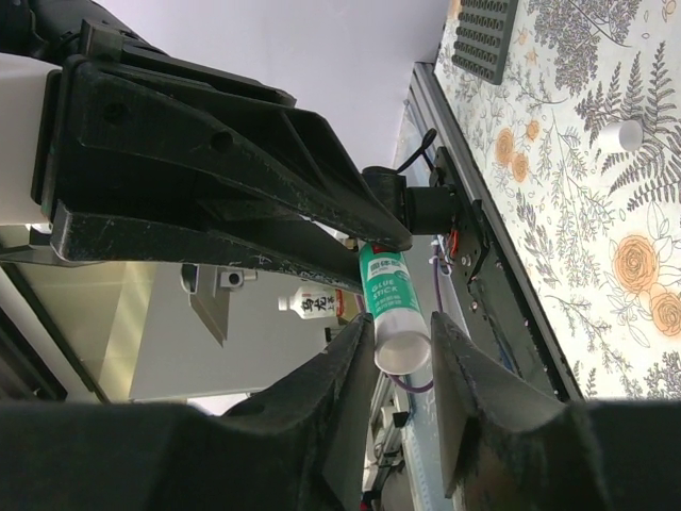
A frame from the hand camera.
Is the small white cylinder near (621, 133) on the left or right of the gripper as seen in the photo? right
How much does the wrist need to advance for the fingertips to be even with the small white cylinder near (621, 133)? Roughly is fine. 17 centimeters
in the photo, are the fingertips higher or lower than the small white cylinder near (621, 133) lower
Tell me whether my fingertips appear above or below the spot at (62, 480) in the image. above
